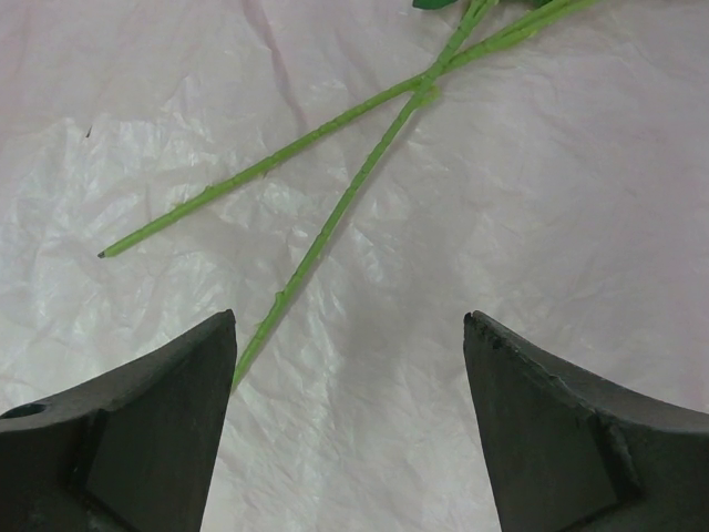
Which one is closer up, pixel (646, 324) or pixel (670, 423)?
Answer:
pixel (670, 423)
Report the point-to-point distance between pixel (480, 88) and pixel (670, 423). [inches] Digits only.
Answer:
8.5
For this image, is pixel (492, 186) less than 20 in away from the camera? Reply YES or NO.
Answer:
YES.
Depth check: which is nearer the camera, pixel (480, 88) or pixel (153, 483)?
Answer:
pixel (153, 483)
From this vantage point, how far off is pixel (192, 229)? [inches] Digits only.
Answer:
9.4
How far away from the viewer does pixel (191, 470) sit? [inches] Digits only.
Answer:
4.3
